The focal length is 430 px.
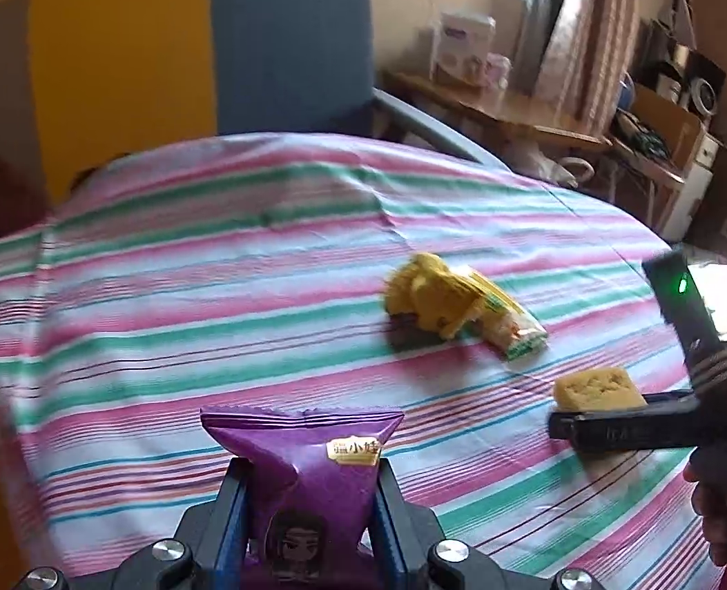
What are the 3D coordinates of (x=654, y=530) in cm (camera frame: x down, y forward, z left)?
(15.0, 21.1, -21.2)

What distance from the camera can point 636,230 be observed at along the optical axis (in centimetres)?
61.6

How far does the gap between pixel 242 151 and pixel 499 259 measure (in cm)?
29.3

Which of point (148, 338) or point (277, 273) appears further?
point (277, 273)

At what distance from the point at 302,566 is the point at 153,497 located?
5.73 inches

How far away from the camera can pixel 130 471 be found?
19.2cm

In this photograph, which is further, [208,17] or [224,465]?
[208,17]

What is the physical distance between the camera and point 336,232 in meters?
0.413

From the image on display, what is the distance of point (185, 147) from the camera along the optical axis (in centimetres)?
44.2

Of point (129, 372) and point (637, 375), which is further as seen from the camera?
point (637, 375)

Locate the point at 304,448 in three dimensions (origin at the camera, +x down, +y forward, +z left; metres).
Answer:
(0.037, 0.097, 0.014)

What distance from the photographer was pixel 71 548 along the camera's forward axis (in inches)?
5.89

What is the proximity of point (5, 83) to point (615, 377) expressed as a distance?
1.060 m

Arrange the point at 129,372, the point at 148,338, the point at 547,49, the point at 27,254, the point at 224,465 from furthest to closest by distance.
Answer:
the point at 547,49
the point at 27,254
the point at 148,338
the point at 129,372
the point at 224,465

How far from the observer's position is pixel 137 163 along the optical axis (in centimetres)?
42.7

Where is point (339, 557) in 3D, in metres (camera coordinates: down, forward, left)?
(0.061, 0.085, 0.004)

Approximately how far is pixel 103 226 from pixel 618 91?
1.796 m

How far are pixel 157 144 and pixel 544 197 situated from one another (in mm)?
733

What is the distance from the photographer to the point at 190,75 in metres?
0.737

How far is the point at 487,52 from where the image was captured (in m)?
1.049

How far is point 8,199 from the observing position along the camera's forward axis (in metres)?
0.574

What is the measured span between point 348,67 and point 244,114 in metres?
0.265

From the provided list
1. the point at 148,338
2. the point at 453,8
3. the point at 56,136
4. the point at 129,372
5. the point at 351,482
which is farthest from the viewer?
the point at 453,8
